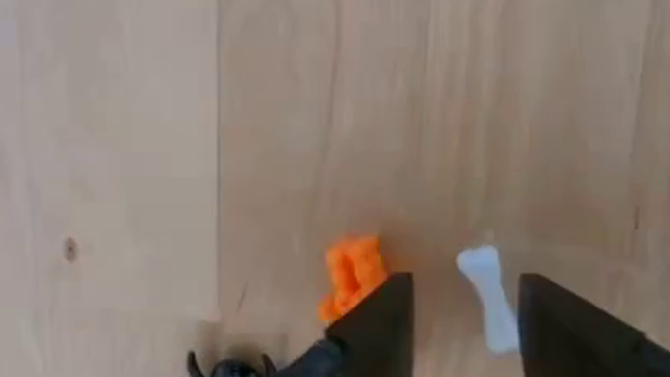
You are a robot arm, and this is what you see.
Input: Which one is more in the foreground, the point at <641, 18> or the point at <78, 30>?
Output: the point at <641, 18>
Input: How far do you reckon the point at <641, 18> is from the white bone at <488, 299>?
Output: about 2.4 inches
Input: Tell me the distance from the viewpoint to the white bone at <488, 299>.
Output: about 4.0 inches
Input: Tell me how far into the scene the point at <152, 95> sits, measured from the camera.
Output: about 4.4 inches
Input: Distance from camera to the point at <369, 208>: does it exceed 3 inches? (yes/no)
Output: yes
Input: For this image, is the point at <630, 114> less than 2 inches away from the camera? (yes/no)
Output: no
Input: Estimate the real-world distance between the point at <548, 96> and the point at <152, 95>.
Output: about 3.1 inches
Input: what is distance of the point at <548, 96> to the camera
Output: about 3.8 inches
